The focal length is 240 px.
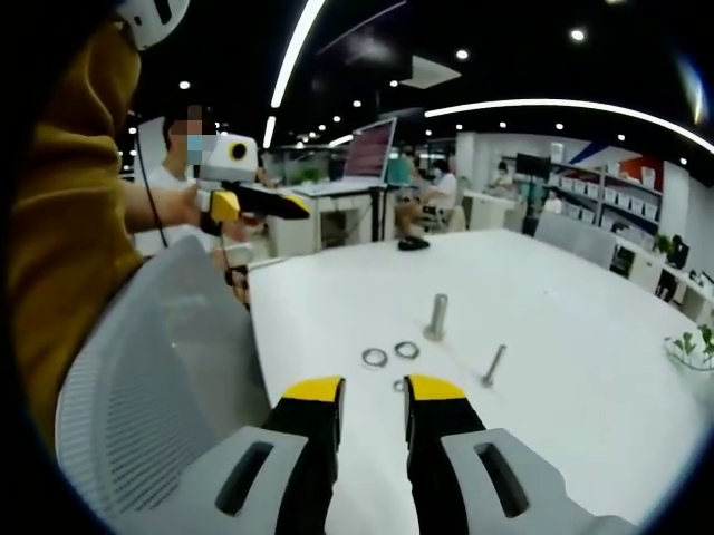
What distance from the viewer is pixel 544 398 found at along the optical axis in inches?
7.79

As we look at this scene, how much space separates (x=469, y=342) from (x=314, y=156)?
4536mm

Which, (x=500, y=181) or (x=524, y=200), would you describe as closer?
(x=524, y=200)

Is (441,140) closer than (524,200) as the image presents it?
No

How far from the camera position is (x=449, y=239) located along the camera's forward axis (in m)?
0.831

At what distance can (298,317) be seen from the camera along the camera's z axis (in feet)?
1.202

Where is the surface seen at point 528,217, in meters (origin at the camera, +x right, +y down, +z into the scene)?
(2.688, -0.906, 3.161)

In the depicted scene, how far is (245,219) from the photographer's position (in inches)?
10.90

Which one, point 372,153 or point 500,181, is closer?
point 372,153

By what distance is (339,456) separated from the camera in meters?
0.164

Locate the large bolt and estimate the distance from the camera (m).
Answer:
(435, 318), 0.313 m

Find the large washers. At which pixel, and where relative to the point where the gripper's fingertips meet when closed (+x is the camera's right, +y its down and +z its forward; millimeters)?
[374, 357], offset (7, 47, 164)

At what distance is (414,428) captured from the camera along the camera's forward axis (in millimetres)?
68

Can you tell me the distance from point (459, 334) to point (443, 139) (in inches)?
222.76

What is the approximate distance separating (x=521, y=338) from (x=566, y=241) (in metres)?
0.980

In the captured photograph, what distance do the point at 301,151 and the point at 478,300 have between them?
458.1cm

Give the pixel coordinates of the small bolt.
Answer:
(491, 366)

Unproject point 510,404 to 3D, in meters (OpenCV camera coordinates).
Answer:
(0.167, 0.152, 0.204)

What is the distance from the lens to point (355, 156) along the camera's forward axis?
0.934 m

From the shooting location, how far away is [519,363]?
0.857ft
